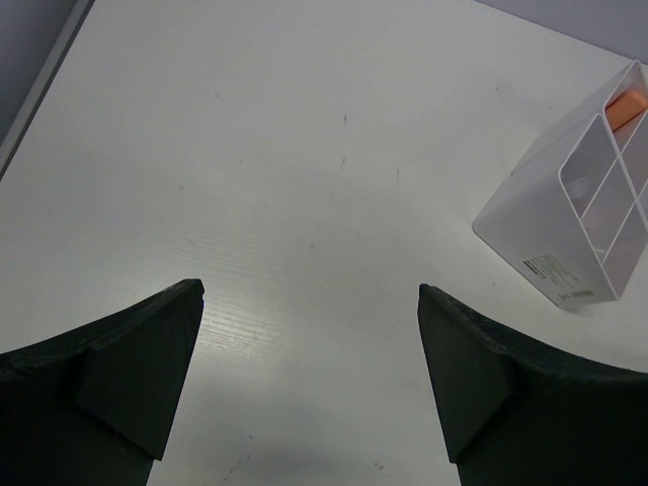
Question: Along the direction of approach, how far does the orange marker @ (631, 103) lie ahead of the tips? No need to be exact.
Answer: About 0.29 meters, forward only.

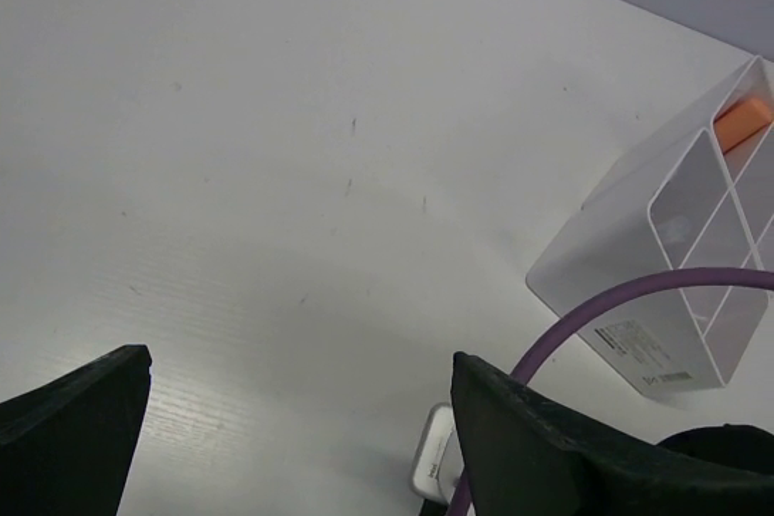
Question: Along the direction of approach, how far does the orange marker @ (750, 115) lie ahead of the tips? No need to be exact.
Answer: About 0.29 meters, forward only.

